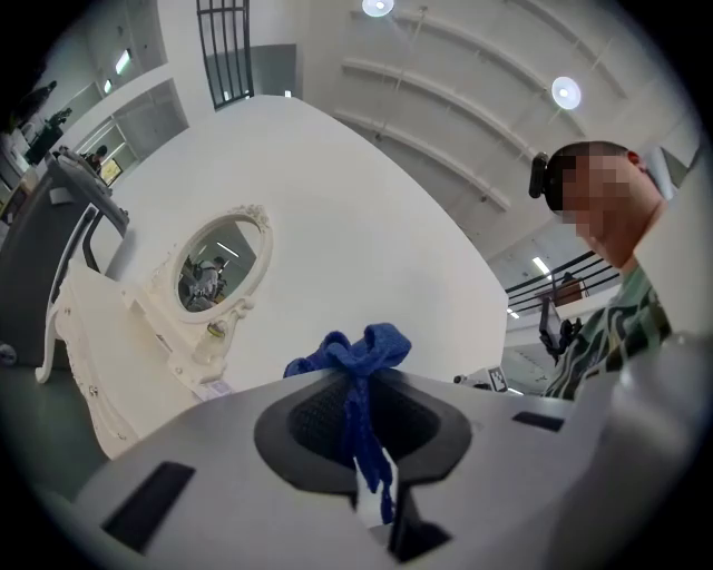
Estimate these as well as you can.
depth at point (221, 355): 56.7 cm
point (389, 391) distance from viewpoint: 7.7 cm
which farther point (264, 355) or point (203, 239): point (203, 239)
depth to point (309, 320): 71.4 cm
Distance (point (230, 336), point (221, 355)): 9.1 cm
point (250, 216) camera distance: 78.0 cm
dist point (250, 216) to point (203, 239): 32.7 cm
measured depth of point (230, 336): 60.3 cm
